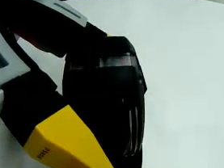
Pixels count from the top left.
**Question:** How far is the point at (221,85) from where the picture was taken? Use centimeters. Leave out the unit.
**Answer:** 18.3

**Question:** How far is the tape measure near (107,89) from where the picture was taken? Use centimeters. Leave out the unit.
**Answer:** 8.0

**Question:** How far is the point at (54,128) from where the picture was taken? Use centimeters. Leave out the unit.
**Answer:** 6.3

